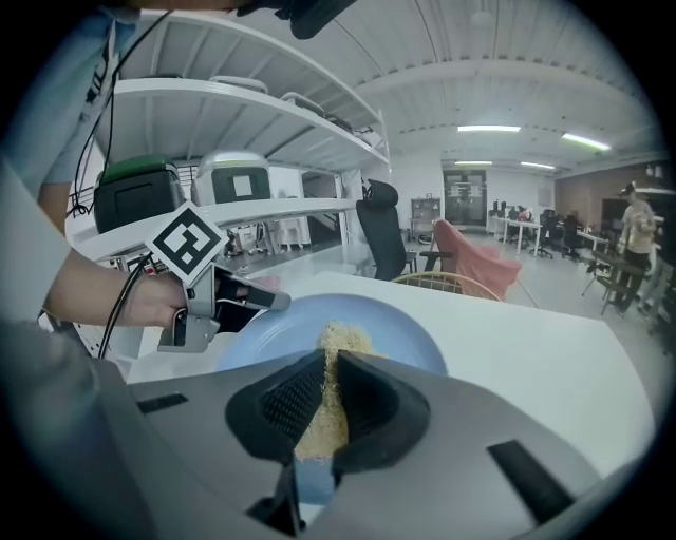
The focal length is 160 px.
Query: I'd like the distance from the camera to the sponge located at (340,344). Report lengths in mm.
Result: The sponge located at (340,344) sits about 114 mm away.
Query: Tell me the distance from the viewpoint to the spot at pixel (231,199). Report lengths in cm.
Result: About 52.1 cm from the camera.
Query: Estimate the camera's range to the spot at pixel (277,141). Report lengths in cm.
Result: The depth is 75.8 cm.
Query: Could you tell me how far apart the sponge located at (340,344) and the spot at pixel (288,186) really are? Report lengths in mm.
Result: Looks like 3851 mm.
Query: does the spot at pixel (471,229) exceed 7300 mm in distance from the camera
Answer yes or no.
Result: no
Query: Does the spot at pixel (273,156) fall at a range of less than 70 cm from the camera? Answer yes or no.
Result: no
